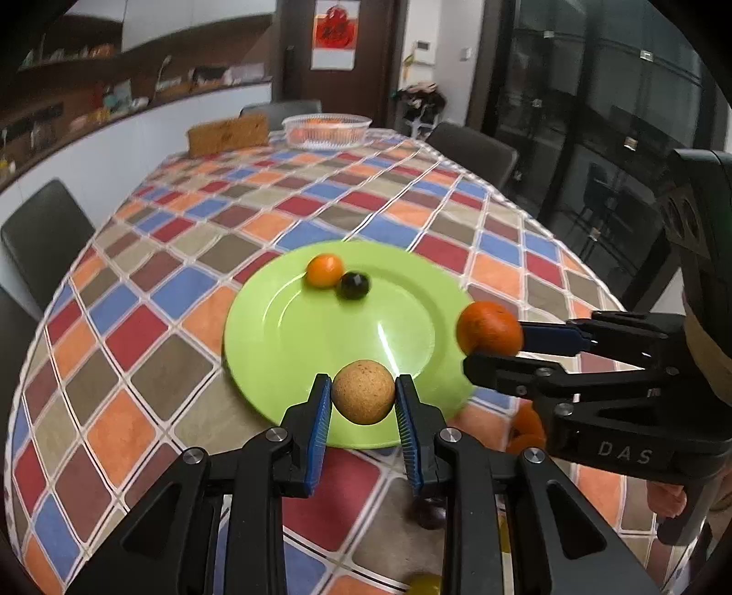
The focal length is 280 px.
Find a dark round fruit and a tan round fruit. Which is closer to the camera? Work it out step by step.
Dark round fruit: pixel (354, 286), depth: about 25.2 cm
Tan round fruit: pixel (362, 393), depth: about 10.6 cm
Compare the depths: 10.6 < 25.2
Closer: tan round fruit
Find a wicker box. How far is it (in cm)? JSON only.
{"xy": [245, 131], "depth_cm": 64.9}
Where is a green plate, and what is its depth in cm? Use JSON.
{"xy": [288, 331], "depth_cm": 23.0}
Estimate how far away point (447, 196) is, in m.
0.489
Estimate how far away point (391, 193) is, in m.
0.464
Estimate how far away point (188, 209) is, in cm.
39.8
